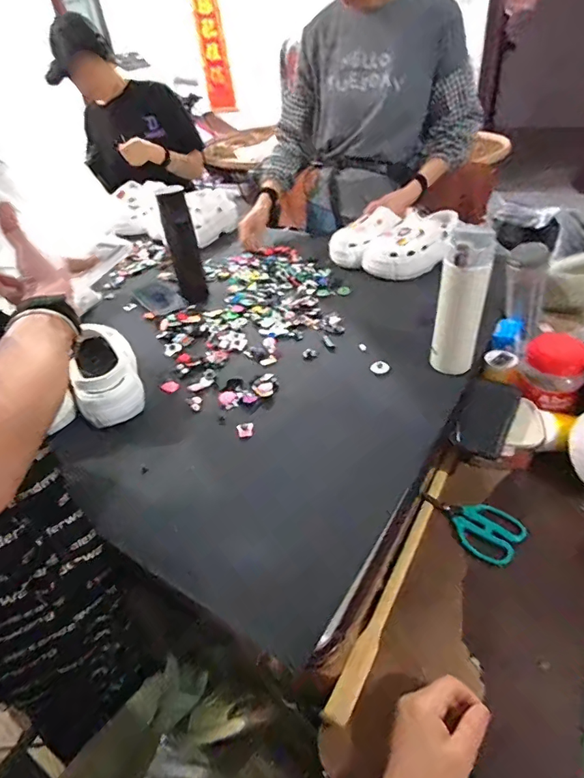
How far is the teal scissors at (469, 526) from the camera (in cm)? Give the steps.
Edge pixels: (422, 495), (521, 544)
True size across the line of sight ≈ 15.7 cm
Size in the image = √((521 − 422)² + (544 − 495)²) = 110 px
Focal length ≈ 450 px
Depth = focal length × true size / size in the image = 450 × 15.7 / 110 = 64.2 cm
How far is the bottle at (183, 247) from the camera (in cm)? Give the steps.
Edge pixels: (168, 193), (198, 305)
True size across the line of sight ≈ 24.6 cm
Size in the image = √((198 − 168)² + (305 − 193)²) = 116 px
Depth = focal length × true size / size in the image = 450 × 24.6 / 116 = 95.4 cm
